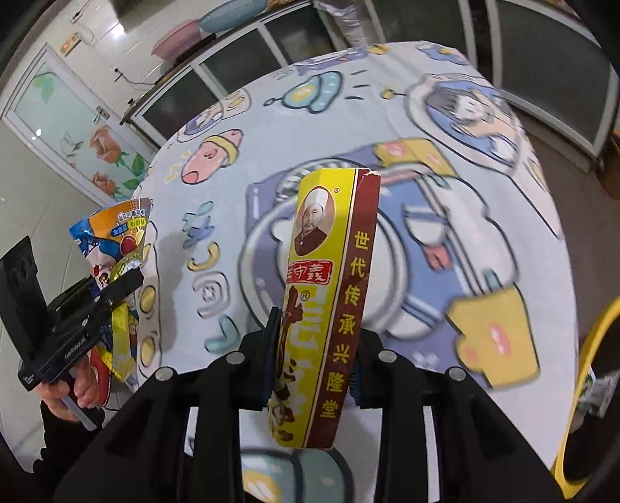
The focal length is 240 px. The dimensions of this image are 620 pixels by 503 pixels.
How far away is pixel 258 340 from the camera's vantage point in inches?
3.60

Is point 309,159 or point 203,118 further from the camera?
point 203,118

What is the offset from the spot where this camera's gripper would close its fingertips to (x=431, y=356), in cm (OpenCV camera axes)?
(8.4, 3.7, 1.1)

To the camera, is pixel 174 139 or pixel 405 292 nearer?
pixel 405 292

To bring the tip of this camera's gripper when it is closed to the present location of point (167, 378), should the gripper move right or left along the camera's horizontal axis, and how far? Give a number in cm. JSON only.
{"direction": "left", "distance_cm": 5.0}

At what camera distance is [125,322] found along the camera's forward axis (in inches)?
6.02

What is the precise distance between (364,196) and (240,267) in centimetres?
18.5

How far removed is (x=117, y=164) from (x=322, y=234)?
2.19m

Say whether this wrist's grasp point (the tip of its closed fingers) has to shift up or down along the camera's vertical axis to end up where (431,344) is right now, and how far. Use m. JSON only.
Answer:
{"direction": "down", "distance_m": 0.029}

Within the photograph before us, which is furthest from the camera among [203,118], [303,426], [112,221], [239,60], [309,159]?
[239,60]

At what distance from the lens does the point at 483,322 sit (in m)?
0.13

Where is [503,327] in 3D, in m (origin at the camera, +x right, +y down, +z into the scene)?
(0.142, 0.055, 0.124)

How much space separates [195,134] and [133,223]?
0.47 m

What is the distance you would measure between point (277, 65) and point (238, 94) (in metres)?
1.02

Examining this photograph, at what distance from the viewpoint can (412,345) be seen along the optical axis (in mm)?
150

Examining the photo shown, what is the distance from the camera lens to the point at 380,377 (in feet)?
0.24

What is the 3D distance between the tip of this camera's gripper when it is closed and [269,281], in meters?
0.10

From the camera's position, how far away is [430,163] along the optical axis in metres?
0.21

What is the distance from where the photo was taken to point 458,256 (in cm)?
16.4

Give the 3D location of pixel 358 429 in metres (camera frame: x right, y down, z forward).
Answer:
(0.034, 0.127, 0.132)

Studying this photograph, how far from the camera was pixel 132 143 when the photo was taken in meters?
1.39

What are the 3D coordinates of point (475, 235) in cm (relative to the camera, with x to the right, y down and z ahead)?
(13.8, -1.4, 16.4)

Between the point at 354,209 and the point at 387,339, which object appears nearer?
the point at 354,209

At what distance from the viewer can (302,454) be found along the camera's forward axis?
0.438ft

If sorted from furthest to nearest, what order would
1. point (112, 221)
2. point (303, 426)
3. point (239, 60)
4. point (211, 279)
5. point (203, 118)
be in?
point (239, 60) > point (203, 118) > point (211, 279) > point (112, 221) > point (303, 426)

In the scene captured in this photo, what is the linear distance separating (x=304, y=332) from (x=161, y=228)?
0.39 m

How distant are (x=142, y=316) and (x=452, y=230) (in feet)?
1.35
